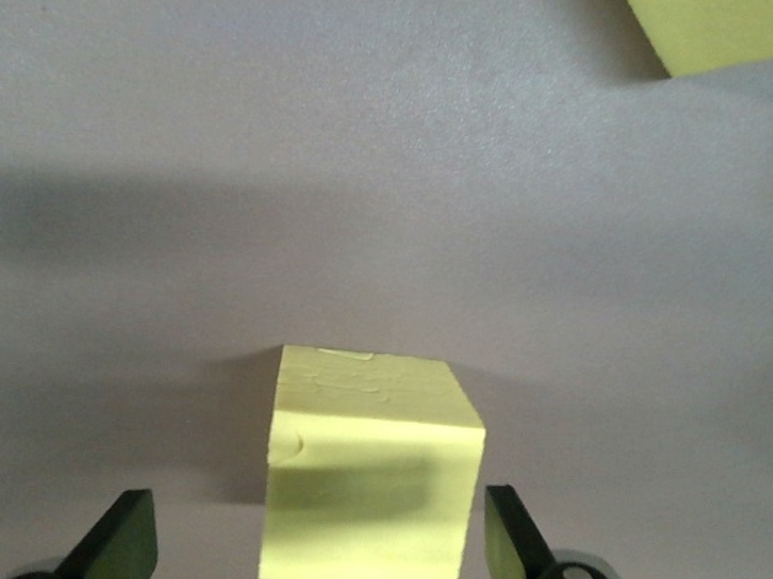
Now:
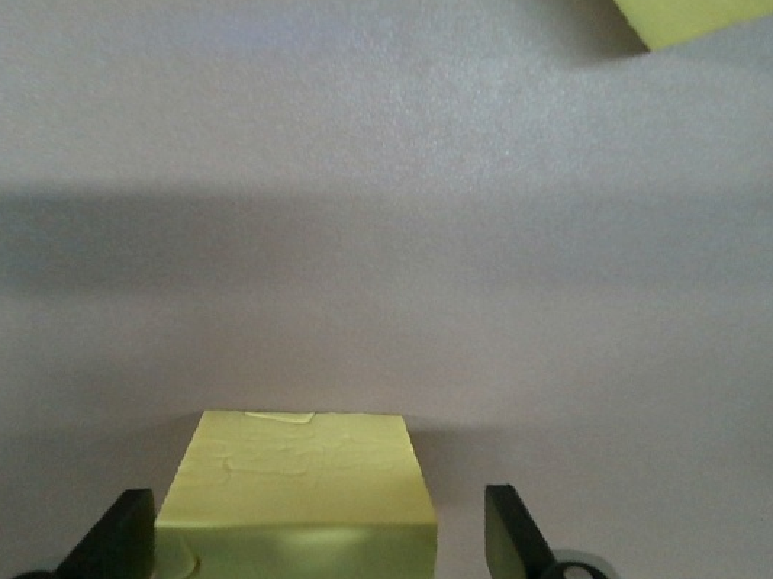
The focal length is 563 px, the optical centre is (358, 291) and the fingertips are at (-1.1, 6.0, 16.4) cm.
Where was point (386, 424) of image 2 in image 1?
[433, 365]
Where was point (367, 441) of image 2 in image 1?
[421, 375]
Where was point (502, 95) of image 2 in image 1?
[550, 103]
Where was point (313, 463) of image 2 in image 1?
[382, 386]
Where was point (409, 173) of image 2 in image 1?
[469, 162]
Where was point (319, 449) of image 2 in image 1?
[384, 377]
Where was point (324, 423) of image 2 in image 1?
[383, 360]
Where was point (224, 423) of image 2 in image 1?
[302, 354]
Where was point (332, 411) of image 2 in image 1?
[388, 353]
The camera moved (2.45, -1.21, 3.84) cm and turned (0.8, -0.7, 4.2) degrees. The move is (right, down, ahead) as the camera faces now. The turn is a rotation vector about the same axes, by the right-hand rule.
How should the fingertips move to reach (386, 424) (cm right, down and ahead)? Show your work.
Match in image 1: (433, 365)
Lens distortion: small
Corrected for the turn = (433, 365) rotated by (-0.8, 0.7, -4.2) degrees = (446, 367)
Shift in x = 446 − 386 = 60 px
Pixels from centre = 446 − 358 = 88 px
Depth = (focal length × move right − pixels from centre × move ahead) ÷ shift = (563 × 2.45 − 88 × 3.84) ÷ 60 = (1379.35 − 337.92) ÷ 60 = 1041.43 ÷ 60 = 17.4 cm
Right of the camera = (x − centre x) × depth ÷ focal length = (386 − 358) × 17.4 ÷ 563 = 0.9 cm
Down from the camera = (y − centre y) × depth ÷ focal length = (424 − 291) × 17.4 ÷ 563 = 4.1 cm
From the fingertips = (right, down, depth) − fingertips = (0.9, 4.1, 17.4) − (-1.1, 6.0, 16.4) = (2.0, -1.9, 1.0) cm
Is that point where the fingertips would close? maybe
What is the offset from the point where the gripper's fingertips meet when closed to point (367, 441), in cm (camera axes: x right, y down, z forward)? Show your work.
Match in image 1: (421, 375)
Lens distortion: small
Corrected for the turn = (421, 375) rotated by (-0.8, 0.7, -4.2) degrees = (434, 378)
Shift in x = 434 − 367 = 67 px
Pixels from centre = 434 − 358 = 76 px
Depth = (focal length × move right − pixels from centre × move ahead) ÷ shift = (563 × 2.45 − 76 × 3.84) ÷ 67 = (1379.35 − 291.84) ÷ 67 = 1087.51 ÷ 67 = 16.2 cm
Right of the camera = (x − centre x) × depth ÷ focal length = (367 − 358) × 16.2 ÷ 563 = 0.3 cm
Down from the camera = (y − centre y) × depth ÷ focal length = (441 − 291) × 16.2 ÷ 563 = 4.3 cm
From the fingertips = (right, down, depth) − fingertips = (0.3, 4.3, 16.2) − (-1.1, 6.0, 16.4) = (1.4, -1.7, -0.2) cm
Is that point where the fingertips would close? maybe
